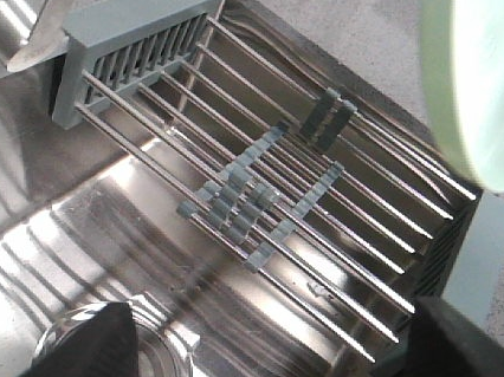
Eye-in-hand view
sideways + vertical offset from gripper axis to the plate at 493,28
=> 13.4cm right; 3.4cm up
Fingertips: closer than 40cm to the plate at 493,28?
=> yes
